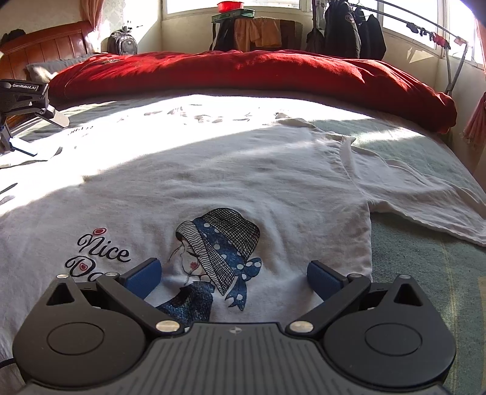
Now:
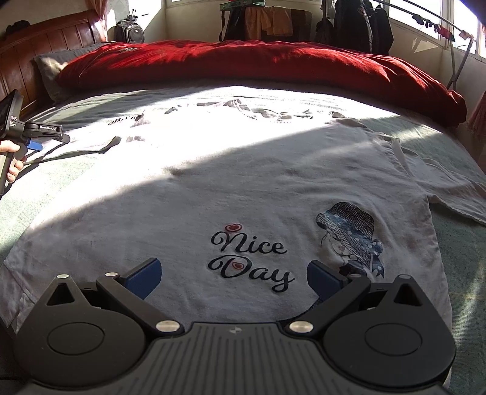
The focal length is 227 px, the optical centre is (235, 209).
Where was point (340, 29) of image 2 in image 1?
[328, 38]
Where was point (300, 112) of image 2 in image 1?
[243, 116]
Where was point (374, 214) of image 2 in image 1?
[264, 226]
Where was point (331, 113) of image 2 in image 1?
[275, 114]
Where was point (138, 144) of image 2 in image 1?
[73, 152]
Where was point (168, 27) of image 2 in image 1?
[163, 39]
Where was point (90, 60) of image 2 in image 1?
[76, 71]
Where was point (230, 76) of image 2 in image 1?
[194, 86]
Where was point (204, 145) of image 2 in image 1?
[121, 152]
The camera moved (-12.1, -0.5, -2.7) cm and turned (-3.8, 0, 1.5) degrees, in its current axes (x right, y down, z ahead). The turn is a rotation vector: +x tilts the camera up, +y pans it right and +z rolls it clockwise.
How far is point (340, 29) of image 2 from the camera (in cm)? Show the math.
Same point in image 1: (328, 38)
Lens distortion: too large to triangulate
Estimated depth ≈ 106.5 cm
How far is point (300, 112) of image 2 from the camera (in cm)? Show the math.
Same point in image 1: (243, 116)
Lens distortion: too large to triangulate
Estimated depth ≈ 39.9 cm
